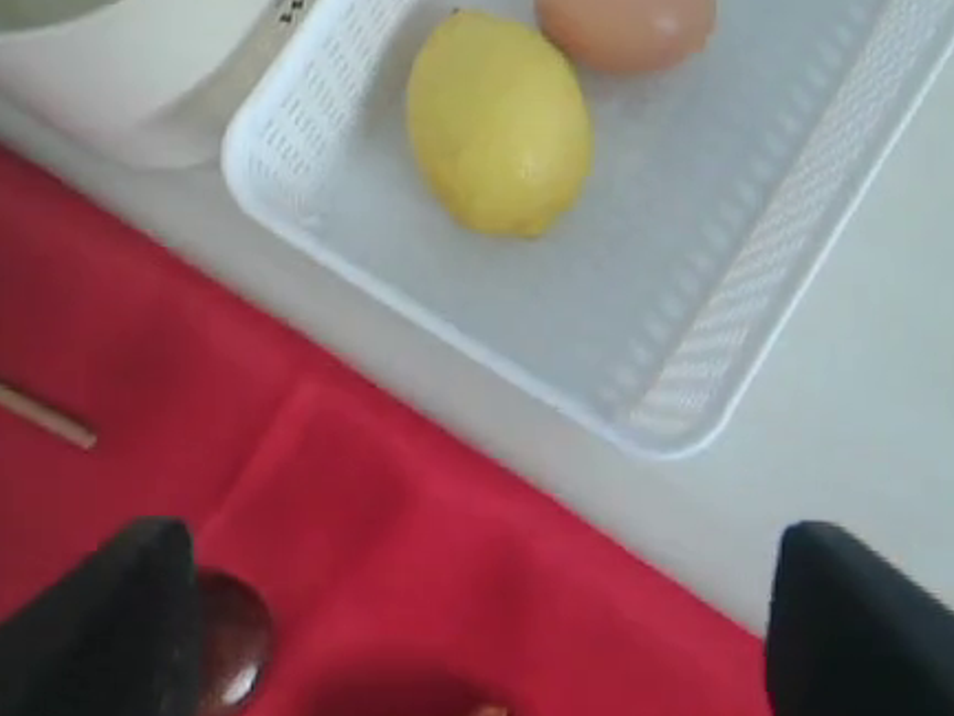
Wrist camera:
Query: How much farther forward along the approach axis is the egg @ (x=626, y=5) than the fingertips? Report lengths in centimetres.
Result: 24.4 centimetres
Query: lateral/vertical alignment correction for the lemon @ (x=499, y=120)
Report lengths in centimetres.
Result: Right 0.6 centimetres, then up 1.1 centimetres
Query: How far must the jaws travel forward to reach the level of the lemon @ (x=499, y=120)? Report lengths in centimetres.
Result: 21.1 centimetres
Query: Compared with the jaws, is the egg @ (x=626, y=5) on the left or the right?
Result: Right
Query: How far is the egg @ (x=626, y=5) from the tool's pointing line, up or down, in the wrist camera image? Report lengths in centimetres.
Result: Up 4.0 centimetres
